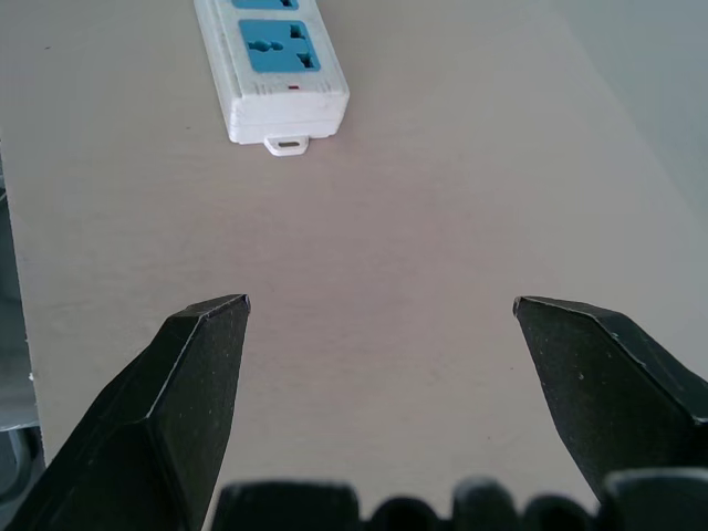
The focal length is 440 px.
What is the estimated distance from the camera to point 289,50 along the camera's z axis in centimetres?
21.8

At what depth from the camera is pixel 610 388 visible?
71 mm

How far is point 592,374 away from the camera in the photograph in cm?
7.5

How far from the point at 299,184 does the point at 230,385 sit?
0.536 ft

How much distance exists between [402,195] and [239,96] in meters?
0.106

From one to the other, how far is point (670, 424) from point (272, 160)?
212 millimetres

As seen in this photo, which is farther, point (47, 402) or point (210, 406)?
point (47, 402)

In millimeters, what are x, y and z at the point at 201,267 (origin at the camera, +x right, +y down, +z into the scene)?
(-69, 1, 205)

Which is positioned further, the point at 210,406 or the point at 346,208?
the point at 346,208

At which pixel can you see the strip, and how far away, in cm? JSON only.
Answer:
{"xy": [271, 62], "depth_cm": 21.1}

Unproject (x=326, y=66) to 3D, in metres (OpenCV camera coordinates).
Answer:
(-0.011, -0.101, 0.222)

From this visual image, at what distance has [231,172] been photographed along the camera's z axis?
228 millimetres

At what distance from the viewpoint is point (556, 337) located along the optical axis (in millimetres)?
87

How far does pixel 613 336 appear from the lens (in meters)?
0.071

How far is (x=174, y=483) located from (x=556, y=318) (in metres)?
0.074

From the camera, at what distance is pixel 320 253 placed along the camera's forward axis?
226 millimetres

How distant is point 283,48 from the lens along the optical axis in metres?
0.218

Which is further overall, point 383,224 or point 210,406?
point 383,224
